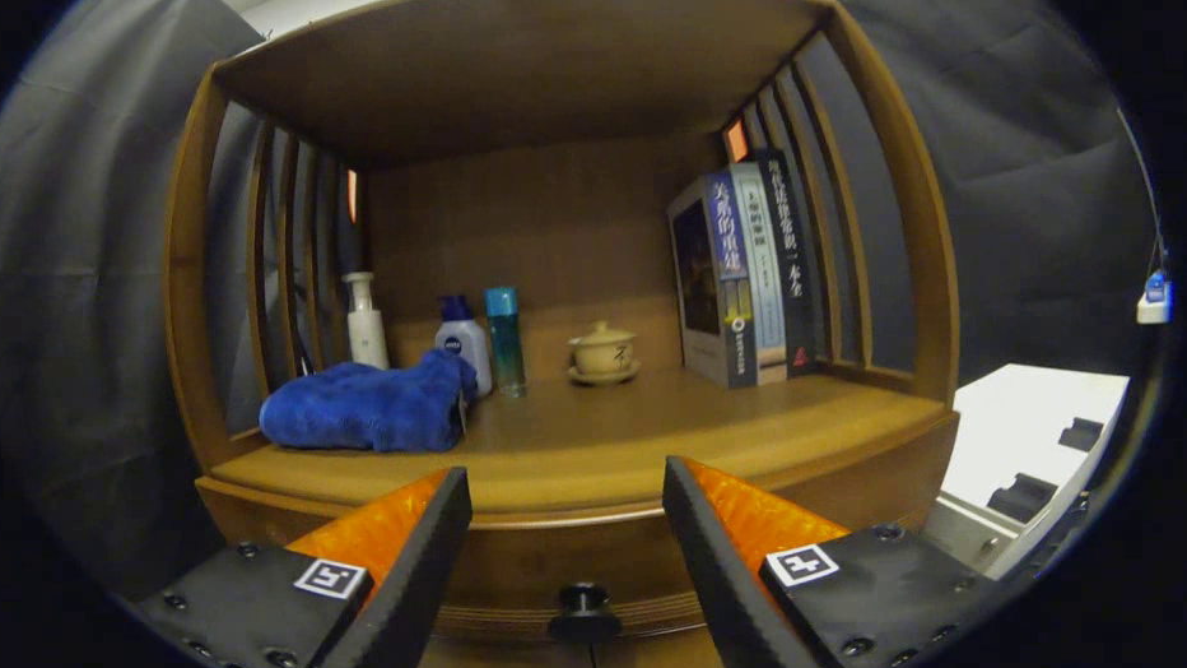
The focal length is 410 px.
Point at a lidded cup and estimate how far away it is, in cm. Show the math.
Position in the image: (604, 351)
Edges: (569, 353), (633, 353)
Apparent size = 633 - 569 = 64 px
Real size ~ 7.9 cm
Depth = focal length * real size / apparent size = 410 * 7.9 / 64 = 50.6 cm
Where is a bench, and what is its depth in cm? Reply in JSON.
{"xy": [628, 439], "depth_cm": 28.1}
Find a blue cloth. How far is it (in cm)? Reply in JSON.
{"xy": [367, 407], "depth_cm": 27.6}
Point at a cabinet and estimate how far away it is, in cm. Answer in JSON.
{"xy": [564, 247], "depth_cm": 57.2}
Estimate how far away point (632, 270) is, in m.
0.568
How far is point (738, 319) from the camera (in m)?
0.375
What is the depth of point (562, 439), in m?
0.296
